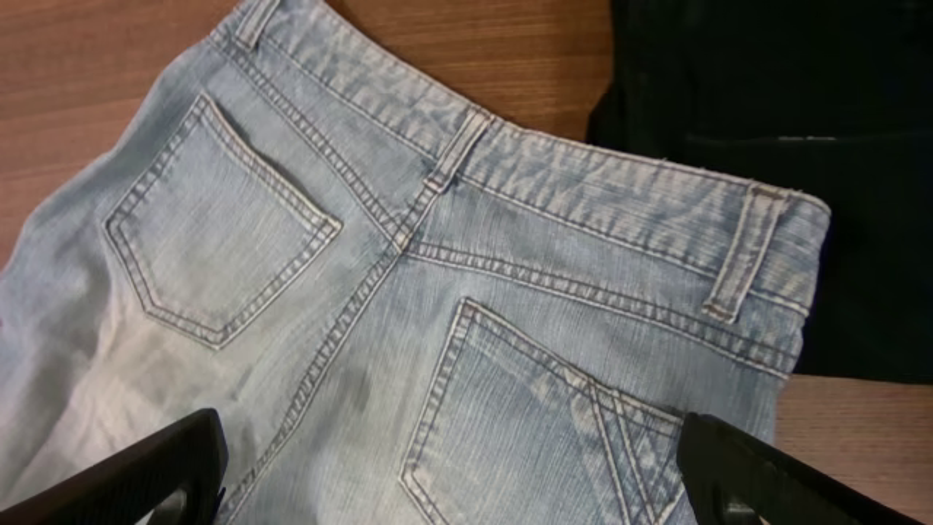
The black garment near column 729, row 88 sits 209 mm from the gripper's fingertips.
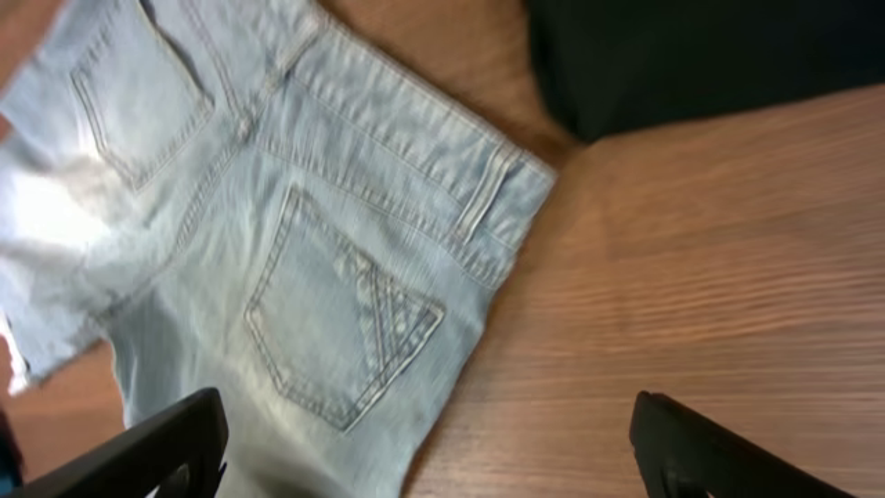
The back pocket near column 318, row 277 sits 222 mm from the gripper's fingertips.
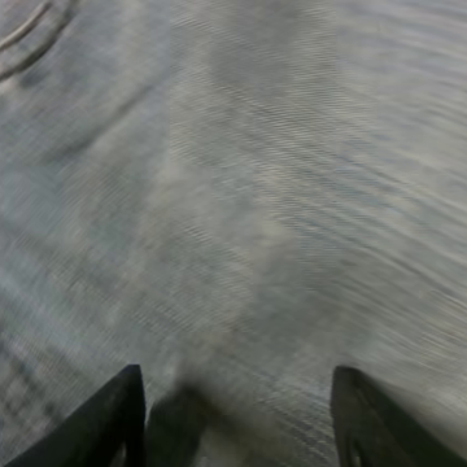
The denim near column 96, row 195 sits 75 mm from the gripper's fingertips.
